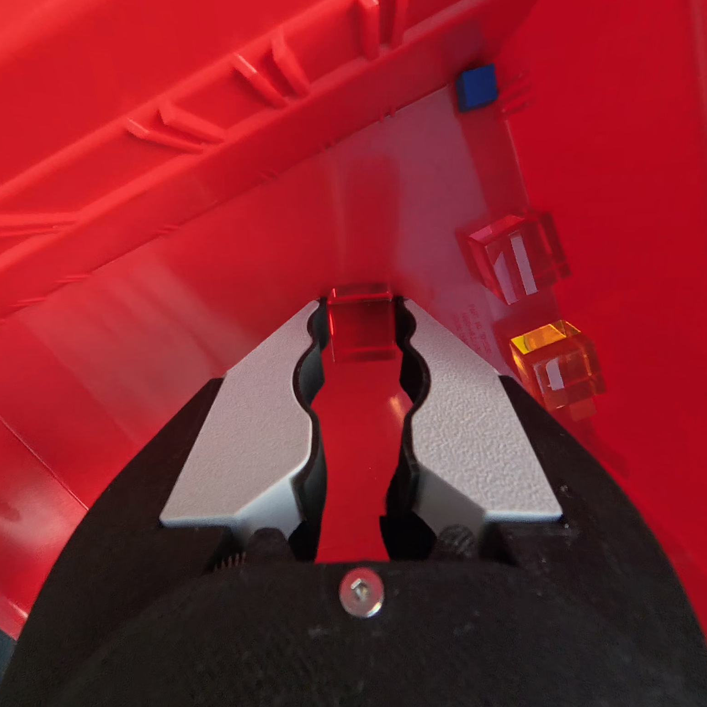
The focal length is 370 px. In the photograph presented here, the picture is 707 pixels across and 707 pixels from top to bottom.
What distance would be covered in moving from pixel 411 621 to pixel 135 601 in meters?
0.039

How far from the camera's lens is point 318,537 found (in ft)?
0.692

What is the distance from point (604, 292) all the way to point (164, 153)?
0.130m

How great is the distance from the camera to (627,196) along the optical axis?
0.086 meters

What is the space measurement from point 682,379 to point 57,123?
0.149 meters

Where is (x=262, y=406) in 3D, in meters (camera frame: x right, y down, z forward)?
(-0.021, 0.012, 0.087)

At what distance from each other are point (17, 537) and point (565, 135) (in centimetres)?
27.2

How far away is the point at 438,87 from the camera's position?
0.390 ft

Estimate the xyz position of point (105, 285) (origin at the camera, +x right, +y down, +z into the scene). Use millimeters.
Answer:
(-104, -30, 158)

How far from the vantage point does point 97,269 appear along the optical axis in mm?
155

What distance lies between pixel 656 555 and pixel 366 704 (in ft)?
0.160

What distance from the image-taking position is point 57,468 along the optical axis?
0.658ft

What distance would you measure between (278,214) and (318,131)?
1.58 inches

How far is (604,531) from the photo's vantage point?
2.41 inches

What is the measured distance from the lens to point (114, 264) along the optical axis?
154mm

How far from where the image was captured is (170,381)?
0.176m

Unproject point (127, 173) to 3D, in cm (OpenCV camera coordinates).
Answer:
(-5.3, -4.3, 8.6)

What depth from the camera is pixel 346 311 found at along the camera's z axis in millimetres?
137
